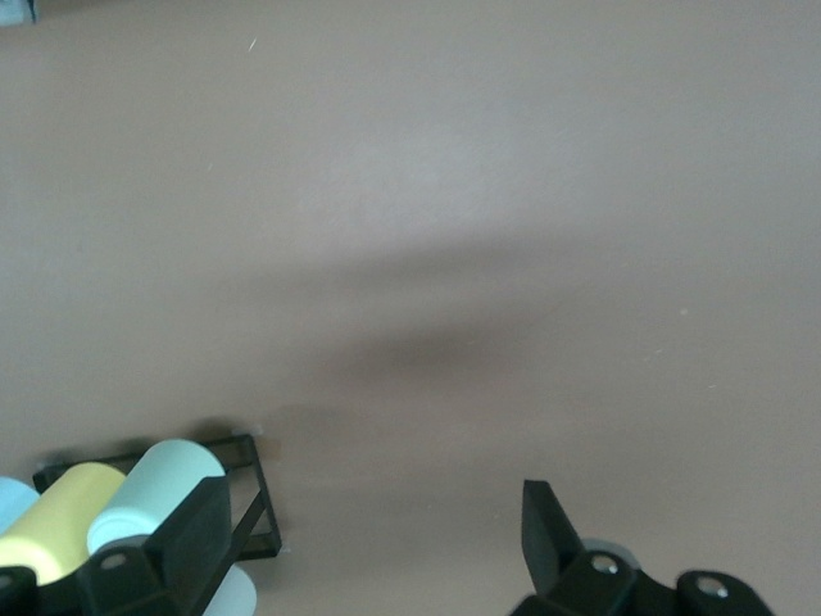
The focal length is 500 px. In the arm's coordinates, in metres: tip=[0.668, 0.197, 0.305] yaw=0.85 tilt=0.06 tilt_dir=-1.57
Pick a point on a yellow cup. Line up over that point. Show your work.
Yellow cup: at (44, 542)
Where the gripper would land: (414, 322)
Offset right in the picture ≈ -0.253 m
Offset up in the picture ≈ -0.127 m
Picture right, in the arm's axes = (cos(yaw), sin(yaw)) = (cos(0.85), sin(0.85)) = (0.660, 0.751)
Picture up, in the arm's axes = (-sin(yaw), cos(yaw)) = (-0.751, 0.660)
Move = offset right · picture right + offset up · picture up = -0.253 · (0.660, 0.751) + (-0.127) · (-0.751, 0.660) = (-0.072, -0.274) m
New position = tip + move = (0.668, 0.197) + (-0.072, -0.274) = (0.596, -0.077) m
Length of the move = √((-0.072)² + (-0.274)²) = 0.283 m
Lined up before the move (within 0.02 m)? 0.283 ≥ 0.02, so no
